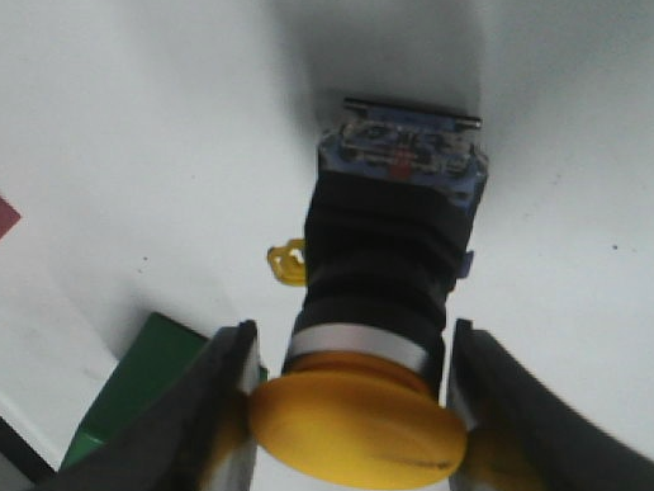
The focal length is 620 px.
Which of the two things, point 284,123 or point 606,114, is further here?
point 284,123

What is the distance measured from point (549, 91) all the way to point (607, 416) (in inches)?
4.36

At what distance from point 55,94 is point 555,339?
14.6 cm

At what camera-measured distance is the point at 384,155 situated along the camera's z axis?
0.126 meters

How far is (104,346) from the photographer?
23.8 cm

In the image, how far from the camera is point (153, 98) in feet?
0.504

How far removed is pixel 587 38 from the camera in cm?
11.3

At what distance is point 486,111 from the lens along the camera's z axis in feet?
0.425

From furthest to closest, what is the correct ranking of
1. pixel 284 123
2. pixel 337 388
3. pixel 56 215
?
1. pixel 56 215
2. pixel 284 123
3. pixel 337 388

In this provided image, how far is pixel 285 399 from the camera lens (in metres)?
0.093

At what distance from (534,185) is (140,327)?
0.479 feet

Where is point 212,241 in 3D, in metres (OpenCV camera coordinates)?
(-0.033, -0.001, 0.182)

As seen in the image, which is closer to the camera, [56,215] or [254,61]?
[254,61]

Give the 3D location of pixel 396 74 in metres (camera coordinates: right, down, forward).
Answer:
(0.014, -0.036, 0.130)

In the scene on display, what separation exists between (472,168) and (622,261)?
0.166 feet

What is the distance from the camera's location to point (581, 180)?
13.4 cm

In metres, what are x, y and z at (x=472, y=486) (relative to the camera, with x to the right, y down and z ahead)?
(0.022, 0.037, 0.096)

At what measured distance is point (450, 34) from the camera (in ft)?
0.395

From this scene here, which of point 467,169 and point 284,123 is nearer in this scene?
point 467,169

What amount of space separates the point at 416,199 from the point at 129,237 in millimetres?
105

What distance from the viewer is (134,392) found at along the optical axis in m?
0.210

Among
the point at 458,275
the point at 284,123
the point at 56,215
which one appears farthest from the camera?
the point at 56,215

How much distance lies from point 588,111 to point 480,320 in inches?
2.76
